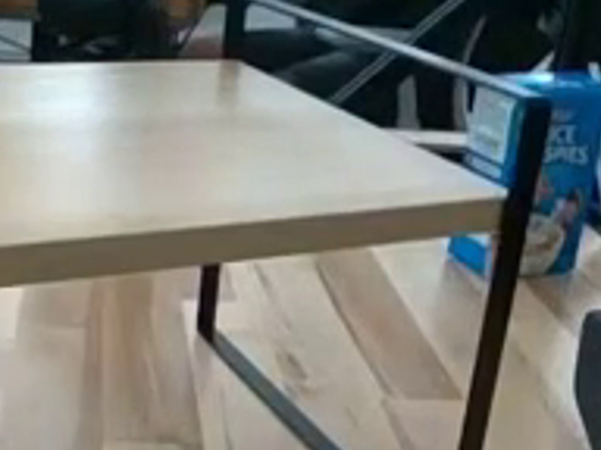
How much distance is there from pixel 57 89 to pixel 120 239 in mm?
160

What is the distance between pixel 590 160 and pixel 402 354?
21.7cm

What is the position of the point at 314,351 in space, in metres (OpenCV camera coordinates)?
(0.005, 0.066, 0.538)

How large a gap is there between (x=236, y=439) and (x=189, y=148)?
163mm

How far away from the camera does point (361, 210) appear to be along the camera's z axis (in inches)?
11.97

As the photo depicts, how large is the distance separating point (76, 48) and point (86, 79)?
29.7 cm

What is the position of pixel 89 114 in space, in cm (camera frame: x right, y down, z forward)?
(-8.0, -4.2, 37.1)

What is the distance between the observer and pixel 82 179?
0.30 m

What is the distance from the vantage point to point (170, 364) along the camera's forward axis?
511 mm

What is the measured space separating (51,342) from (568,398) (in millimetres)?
263

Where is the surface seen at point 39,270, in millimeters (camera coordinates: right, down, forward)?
(-67, 11, 255)

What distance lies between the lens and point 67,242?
257mm

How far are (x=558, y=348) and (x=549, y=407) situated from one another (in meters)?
0.07

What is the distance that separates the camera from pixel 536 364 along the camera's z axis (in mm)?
556

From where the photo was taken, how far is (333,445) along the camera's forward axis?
45.5 cm

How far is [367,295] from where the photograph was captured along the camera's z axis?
0.61 m

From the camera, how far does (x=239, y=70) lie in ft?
1.55

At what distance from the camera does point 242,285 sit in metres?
0.60
